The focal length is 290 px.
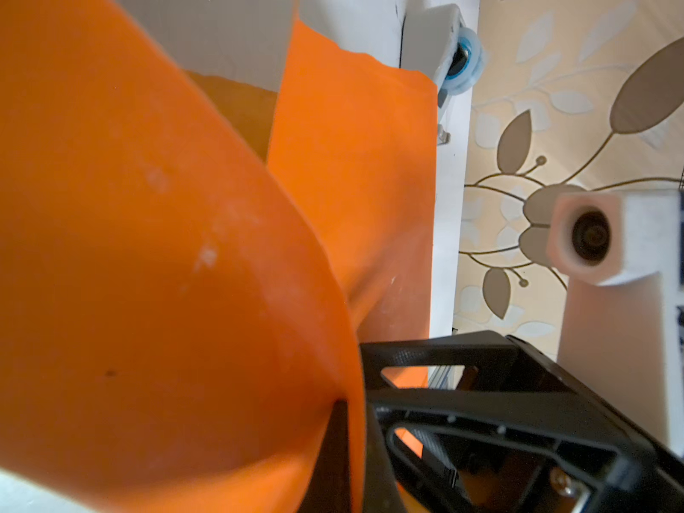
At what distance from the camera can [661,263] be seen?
0.337 feet

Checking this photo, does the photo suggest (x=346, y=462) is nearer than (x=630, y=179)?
Yes

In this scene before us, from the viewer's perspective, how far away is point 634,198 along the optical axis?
4.14 inches

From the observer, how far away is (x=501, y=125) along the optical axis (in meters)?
0.551

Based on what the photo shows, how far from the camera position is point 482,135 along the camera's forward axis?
0.575 metres

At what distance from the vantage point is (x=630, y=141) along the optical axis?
17.65 inches

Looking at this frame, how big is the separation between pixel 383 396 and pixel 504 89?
635 millimetres

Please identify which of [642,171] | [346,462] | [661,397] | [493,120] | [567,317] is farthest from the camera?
[493,120]

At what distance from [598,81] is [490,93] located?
16.7 centimetres

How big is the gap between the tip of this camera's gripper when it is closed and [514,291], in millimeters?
629

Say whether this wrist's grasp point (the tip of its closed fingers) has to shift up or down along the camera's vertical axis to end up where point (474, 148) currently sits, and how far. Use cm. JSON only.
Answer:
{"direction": "up", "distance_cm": 26.3}

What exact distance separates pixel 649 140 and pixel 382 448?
64.4cm

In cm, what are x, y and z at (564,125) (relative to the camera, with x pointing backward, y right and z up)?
(-49.5, 40.2, 22.2)

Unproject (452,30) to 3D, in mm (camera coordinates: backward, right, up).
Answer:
(-253, 101, 191)

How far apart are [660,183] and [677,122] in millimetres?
86

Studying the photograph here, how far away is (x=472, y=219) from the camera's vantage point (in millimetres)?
622

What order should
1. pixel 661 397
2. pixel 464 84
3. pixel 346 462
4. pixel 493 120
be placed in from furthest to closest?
pixel 493 120
pixel 464 84
pixel 661 397
pixel 346 462

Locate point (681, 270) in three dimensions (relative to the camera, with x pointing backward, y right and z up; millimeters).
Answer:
(-105, 133, -5)

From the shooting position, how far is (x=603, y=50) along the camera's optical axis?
1.464ft

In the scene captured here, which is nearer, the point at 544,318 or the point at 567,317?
the point at 567,317

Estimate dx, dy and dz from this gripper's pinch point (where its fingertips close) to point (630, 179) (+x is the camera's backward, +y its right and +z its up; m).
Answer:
(-0.363, 0.483, 0.172)

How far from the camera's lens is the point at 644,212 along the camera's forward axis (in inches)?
4.12

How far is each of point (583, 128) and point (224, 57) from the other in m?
0.606

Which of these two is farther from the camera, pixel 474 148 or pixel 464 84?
pixel 474 148

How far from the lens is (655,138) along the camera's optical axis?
0.430 meters

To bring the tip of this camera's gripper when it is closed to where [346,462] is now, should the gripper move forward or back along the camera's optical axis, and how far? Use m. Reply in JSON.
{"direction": "back", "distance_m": 0.026}

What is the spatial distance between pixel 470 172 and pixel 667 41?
31.9 cm
